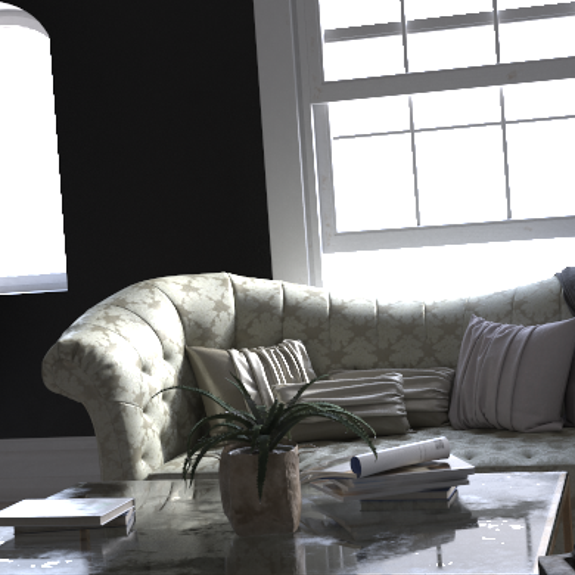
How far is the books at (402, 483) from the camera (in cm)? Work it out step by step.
Endpoints: (323, 487), (471, 472)
True size ≈ 38.8 cm
Size in pixels = √((471 - 323)² + (487 - 472)²) = 149 px
Focal length ≈ 1310 px
Depth = focal length × true size / size in pixels = 1310 × 38.8 / 149 = 341.1 cm
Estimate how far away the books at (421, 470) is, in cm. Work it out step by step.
Endpoints: (354, 481), (472, 465)
True size ≈ 31.1 cm
Size in pixels = √((472 - 354)² + (481 - 465)²) = 119 px
Depth = focal length × true size / size in pixels = 1310 × 31.1 / 119 = 342.4 cm
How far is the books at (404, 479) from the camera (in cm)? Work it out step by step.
Endpoints: (346, 486), (473, 471)
True size ≈ 33.3 cm
Size in pixels = √((473 - 346)² + (486 - 471)²) = 128 px
Depth = focal length × true size / size in pixels = 1310 × 33.3 / 128 = 340.8 cm
